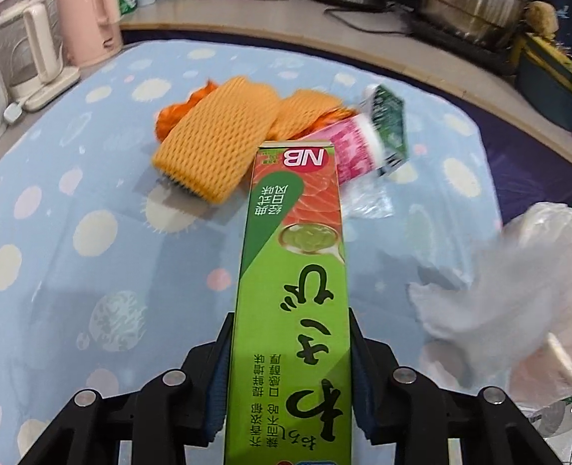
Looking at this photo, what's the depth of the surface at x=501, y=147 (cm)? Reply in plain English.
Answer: The depth of the surface at x=501, y=147 is 55.3 centimetres.
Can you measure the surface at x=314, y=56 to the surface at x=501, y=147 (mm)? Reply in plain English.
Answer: Between the surface at x=314, y=56 and the surface at x=501, y=147, the distance is 454 millimetres.
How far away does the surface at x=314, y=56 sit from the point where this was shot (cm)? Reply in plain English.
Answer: In this image, the depth of the surface at x=314, y=56 is roughly 49.9 centimetres.
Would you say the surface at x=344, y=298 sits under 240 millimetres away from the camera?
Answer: yes
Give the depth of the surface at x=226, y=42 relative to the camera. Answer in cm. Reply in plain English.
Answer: The distance from the camera to the surface at x=226, y=42 is 52.6 centimetres.
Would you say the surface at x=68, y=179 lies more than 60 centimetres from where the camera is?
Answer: no
